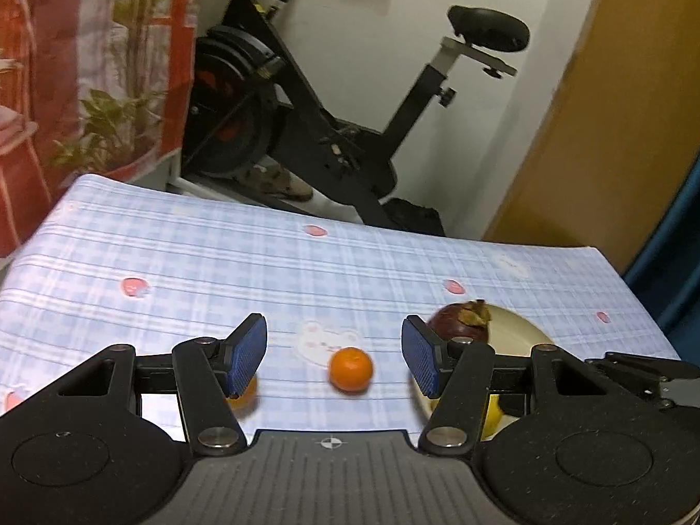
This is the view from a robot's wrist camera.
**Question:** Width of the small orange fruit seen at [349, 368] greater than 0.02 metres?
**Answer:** Yep

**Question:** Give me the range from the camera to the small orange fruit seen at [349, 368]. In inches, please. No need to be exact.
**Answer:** Close to 11 inches.

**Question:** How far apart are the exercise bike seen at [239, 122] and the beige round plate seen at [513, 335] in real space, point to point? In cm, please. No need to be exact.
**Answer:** My estimate is 98 centimetres.

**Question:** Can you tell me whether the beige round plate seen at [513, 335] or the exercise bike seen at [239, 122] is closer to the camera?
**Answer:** I'd say the beige round plate.

